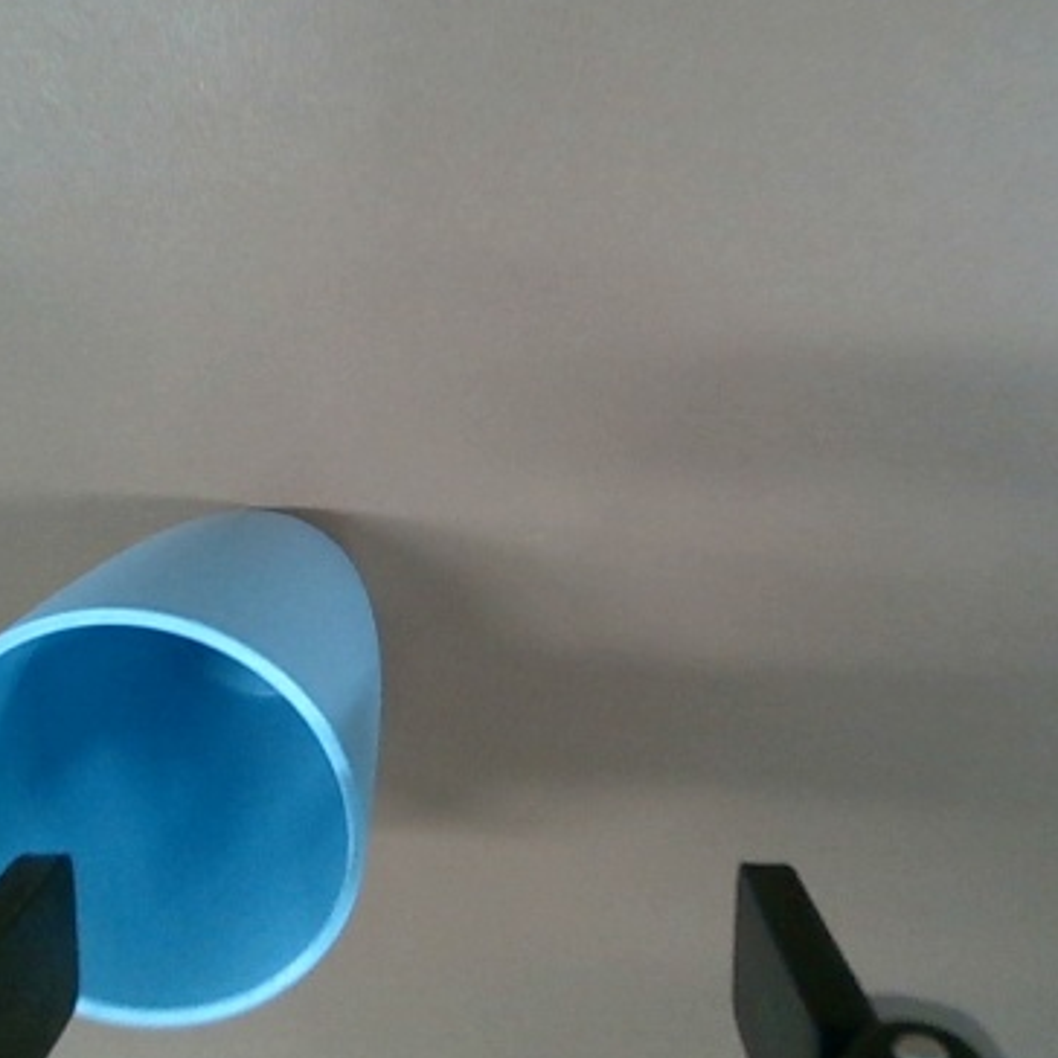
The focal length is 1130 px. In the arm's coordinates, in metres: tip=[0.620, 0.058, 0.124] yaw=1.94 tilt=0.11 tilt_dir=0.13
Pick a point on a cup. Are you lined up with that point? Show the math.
Cup: at (170, 728)
Going straight down, the gripper lands at: (455, 601)
Offset right in the image ≈ -0.068 m
Offset up in the image ≈ -0.022 m
Image right, in the arm's axes = (cos(yaw), sin(yaw)) = (cos(1.94), sin(1.94)) = (-0.361, 0.933)
Image up, in the arm's axes = (-sin(yaw), cos(yaw)) = (-0.933, -0.361)
Move = offset right × image right + offset up × image up = -0.068 × (-0.361, 0.933) + (-0.022) × (-0.933, -0.361) = (0.045, -0.056) m
Target = tip + move = (0.620, 0.058) + (0.045, -0.056) = (0.665, 0.002) m
Distance to move = √(0.045² + (-0.056)²) = 0.072 m
Lined up (within 0.02 m)? 0.072 ≥ 0.02, so no
